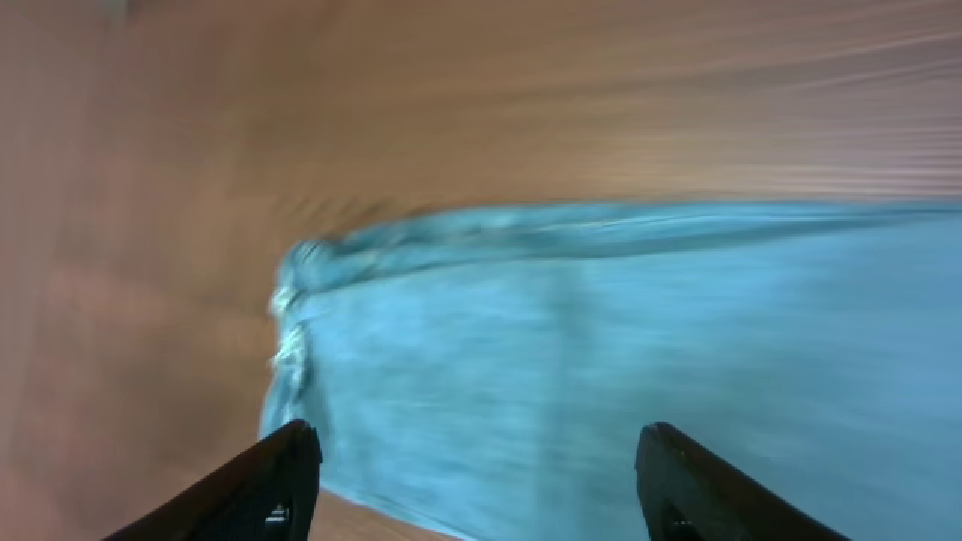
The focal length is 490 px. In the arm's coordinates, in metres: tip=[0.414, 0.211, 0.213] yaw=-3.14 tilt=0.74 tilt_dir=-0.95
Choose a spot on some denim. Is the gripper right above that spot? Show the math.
Denim: pixel (502, 331)
Spot straight below the gripper: (653, 378)
Offset right in the image: about -0.100 m
Offset up in the image: about 0.028 m
Image right, in the arm's axes = (cos(yaw), sin(yaw)) = (cos(-3.14), sin(-3.14)) = (-1.000, -0.002)
Image up, in the arm's axes = (-sin(yaw), cos(yaw)) = (0.002, -1.000)
Move = offset right * image right + offset up * image up = -0.100 * (-1.000, -0.002) + 0.028 * (0.002, -1.000) = (0.100, -0.028) m
Goal = tip + move = (0.414, 0.211) + (0.100, -0.028) = (0.514, 0.183) m
Length of the move = sqrt(0.100^2 + (-0.028)^2) = 0.104 m
Lined up (within 0.02 m)? 0.104 >= 0.02, so no
